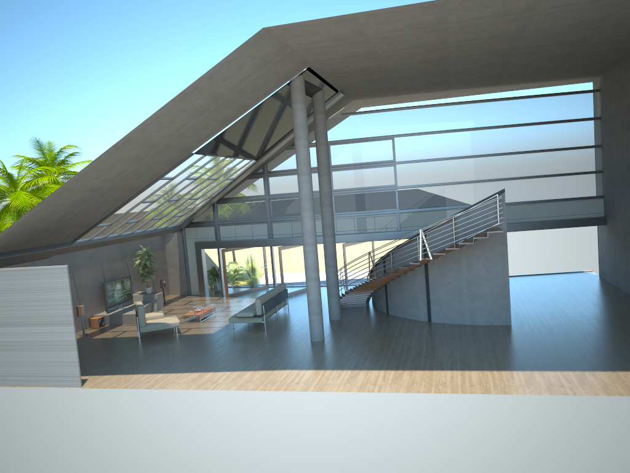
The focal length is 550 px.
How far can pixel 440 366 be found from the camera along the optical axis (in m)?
11.8

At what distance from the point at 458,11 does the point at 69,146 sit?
20707 mm

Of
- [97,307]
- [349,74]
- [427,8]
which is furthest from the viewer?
[97,307]

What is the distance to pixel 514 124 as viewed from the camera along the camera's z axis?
1931cm

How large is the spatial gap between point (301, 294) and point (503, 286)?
352 inches

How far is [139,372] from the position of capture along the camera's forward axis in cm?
1300

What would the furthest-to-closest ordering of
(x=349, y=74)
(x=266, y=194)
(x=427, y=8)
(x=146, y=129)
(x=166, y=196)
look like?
(x=266, y=194) > (x=166, y=196) > (x=349, y=74) > (x=146, y=129) > (x=427, y=8)

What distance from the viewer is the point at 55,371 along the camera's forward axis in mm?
12355

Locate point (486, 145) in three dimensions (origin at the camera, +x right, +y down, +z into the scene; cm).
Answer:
(613, -327, 1950)

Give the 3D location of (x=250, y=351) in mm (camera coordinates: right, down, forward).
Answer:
(-1647, 2956, 13979)

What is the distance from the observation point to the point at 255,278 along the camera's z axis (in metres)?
22.9

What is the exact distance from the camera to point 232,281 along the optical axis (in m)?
22.0

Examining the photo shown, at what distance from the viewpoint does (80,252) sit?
1813 cm

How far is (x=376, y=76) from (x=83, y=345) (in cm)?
1160

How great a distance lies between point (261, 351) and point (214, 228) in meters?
9.38

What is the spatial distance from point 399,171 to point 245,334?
27.3 feet

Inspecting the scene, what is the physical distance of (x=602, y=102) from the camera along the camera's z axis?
18.8 m

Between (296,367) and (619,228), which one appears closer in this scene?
(296,367)

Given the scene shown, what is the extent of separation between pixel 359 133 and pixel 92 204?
32.6 feet

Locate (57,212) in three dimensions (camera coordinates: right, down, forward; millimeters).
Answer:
(-6200, -570, 13138)

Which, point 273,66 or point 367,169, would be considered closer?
point 273,66

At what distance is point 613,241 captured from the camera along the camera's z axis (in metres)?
18.4

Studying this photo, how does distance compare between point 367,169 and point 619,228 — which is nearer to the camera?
point 619,228
